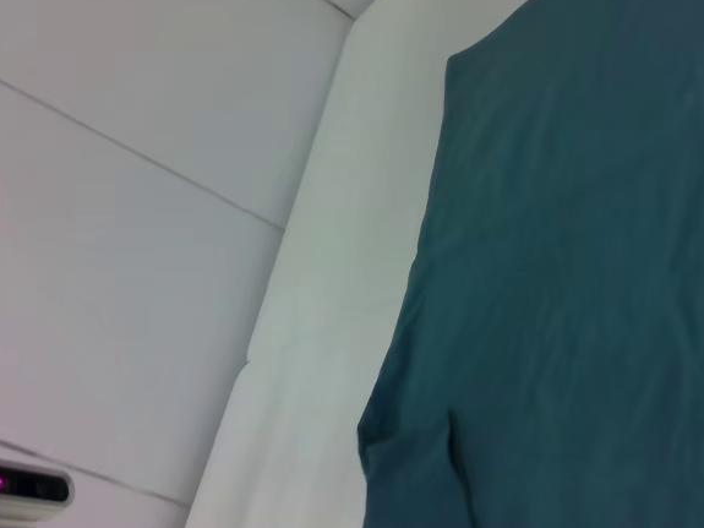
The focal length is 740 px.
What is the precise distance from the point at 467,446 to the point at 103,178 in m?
0.639

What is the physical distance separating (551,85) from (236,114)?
1.865 feet

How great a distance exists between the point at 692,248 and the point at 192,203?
715 mm

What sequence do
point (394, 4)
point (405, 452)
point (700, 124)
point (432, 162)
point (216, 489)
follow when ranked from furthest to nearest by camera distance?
point (394, 4)
point (216, 489)
point (432, 162)
point (405, 452)
point (700, 124)

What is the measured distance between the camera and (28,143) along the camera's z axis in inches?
35.37

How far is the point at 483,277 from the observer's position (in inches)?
21.41

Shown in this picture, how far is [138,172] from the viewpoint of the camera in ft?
3.143

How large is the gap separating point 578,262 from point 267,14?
79.5 centimetres

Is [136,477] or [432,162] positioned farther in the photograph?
[136,477]

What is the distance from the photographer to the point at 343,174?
3.013 feet

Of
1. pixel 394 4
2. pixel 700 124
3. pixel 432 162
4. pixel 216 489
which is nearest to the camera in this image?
pixel 700 124

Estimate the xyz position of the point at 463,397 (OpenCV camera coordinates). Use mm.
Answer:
(75, 90, 499)

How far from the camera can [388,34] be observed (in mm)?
1007

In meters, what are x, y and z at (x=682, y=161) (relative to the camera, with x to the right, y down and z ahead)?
(0.187, -0.058, 0.422)

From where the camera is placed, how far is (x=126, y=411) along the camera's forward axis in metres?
0.883

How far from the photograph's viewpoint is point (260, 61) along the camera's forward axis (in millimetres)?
1087

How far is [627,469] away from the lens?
360mm

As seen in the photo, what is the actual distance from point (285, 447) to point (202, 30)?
2.045 feet

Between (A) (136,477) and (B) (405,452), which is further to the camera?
(A) (136,477)

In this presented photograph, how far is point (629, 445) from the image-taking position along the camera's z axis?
1.201ft

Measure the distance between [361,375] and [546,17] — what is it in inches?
13.61

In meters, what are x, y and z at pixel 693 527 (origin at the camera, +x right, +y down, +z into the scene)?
(0.146, 0.113, 0.318)
